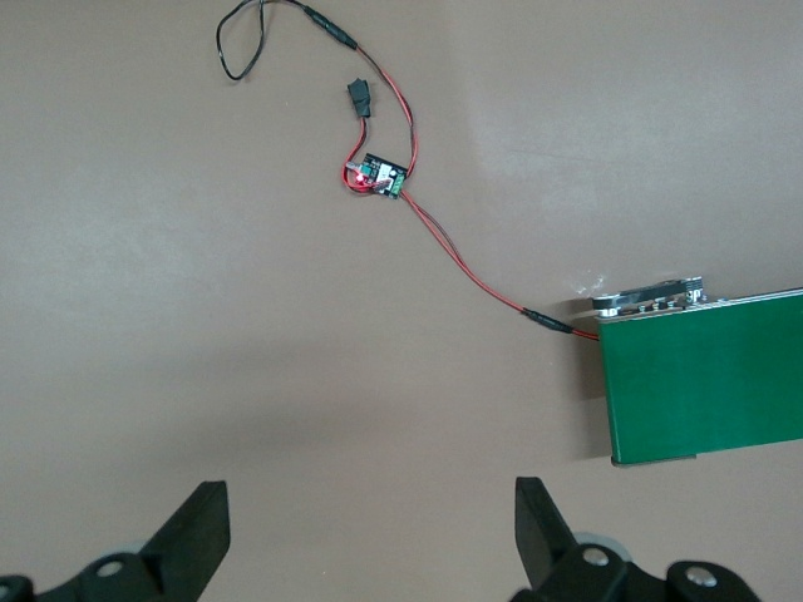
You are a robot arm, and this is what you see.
1. How far away does the small circuit board at pixel (x=378, y=169) sit from the point where this was shot?
approx. 52.5 cm
2. What is the maximum extent of the small circuit board at pixel (x=378, y=169)?
approx. 5.0 cm
3. Please check if the small circuit board at pixel (x=378, y=169)'s width goes beyond 6 cm.
nope
